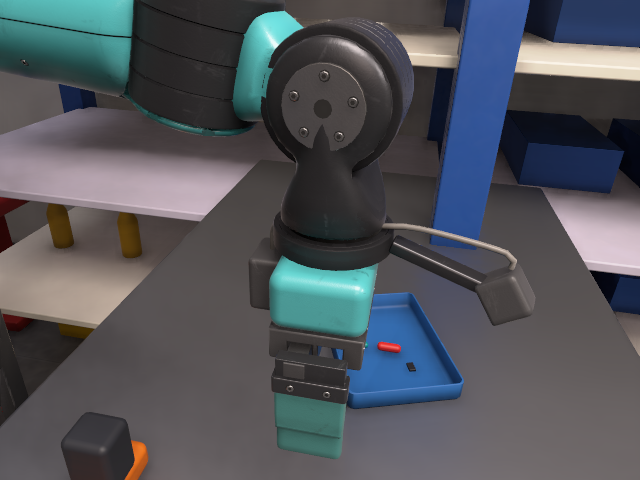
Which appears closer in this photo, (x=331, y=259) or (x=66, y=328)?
(x=331, y=259)

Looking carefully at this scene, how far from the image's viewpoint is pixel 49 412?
0.613 metres

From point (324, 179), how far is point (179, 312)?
0.642 m

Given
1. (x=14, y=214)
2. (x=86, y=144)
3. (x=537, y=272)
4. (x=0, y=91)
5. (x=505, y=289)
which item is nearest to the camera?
(x=505, y=289)

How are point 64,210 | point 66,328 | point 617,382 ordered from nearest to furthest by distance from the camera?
point 617,382
point 64,210
point 66,328

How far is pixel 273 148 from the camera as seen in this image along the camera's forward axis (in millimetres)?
1693

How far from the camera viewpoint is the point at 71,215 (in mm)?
2070

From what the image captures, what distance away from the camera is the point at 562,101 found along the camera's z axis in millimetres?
1869

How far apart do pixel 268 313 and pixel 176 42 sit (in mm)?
632

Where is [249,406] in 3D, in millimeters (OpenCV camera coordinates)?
(-92, 217, 635)

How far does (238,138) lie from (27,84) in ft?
4.007

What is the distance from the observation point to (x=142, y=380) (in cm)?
66.8

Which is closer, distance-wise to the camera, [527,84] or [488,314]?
[488,314]

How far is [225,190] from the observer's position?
4.379 feet

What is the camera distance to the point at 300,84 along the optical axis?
213mm

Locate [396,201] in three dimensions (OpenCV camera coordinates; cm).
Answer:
(20.0, -10.0, 126.9)

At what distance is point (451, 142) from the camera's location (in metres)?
0.954

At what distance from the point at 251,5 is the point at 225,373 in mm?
562

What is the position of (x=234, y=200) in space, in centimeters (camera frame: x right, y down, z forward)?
(-21.7, -10.0, 123.2)

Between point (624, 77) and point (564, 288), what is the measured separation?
1.321 ft

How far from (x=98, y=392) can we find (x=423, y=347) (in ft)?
1.531

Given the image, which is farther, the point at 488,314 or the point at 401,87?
the point at 488,314

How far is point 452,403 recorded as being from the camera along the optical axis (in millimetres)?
654
